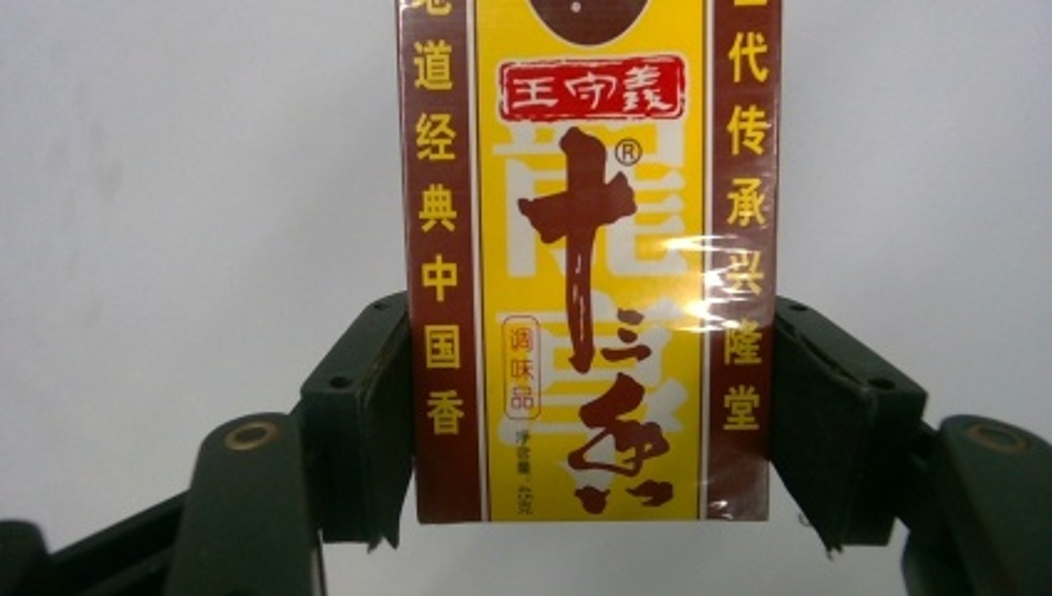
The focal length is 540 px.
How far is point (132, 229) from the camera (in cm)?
21.3
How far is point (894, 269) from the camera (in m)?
0.16
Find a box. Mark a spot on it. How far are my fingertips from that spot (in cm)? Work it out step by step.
Where the fingertips would meet: pixel (576, 328), depth ≈ 11.2 cm
Box: pixel (589, 105), depth ≈ 7.2 cm
Forward = object depth - fingertip depth = 7.2 - 11.2 = -4.0 cm
Right of the fingertips ≈ -0.2 cm
Down from the fingertips ≈ -3.2 cm
Straight-line distance = √(forward² + right² + down²) = √((-4.0)² + (-0.2)² + (-3.2)²) = 5.1 cm
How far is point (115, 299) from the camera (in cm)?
20.9
